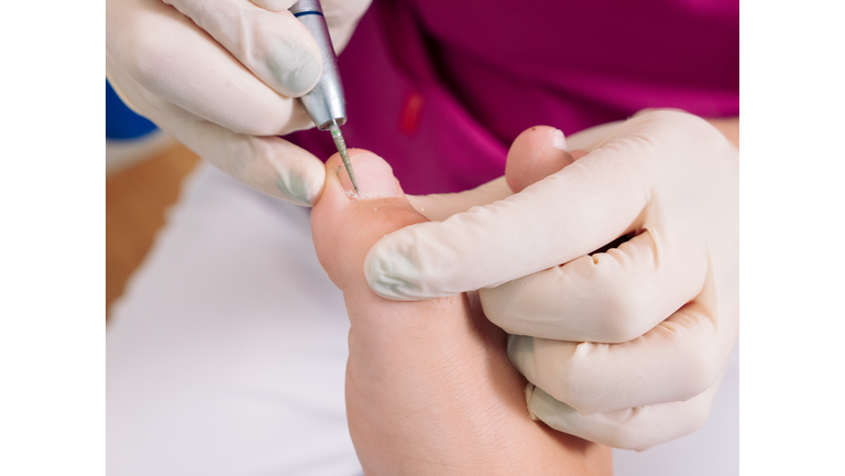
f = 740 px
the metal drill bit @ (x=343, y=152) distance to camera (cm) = 25.0
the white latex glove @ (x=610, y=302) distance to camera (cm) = 23.8
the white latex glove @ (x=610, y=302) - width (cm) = 10.6
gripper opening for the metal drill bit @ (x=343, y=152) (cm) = 0.2
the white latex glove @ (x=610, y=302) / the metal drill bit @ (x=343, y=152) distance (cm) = 10.1
